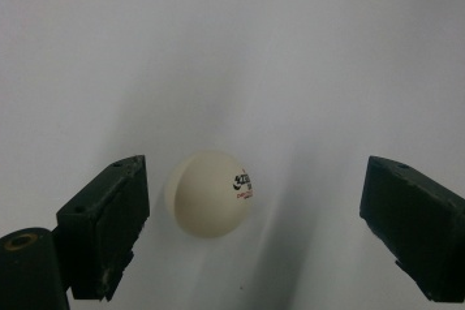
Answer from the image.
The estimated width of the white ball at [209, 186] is 3.8 centimetres.
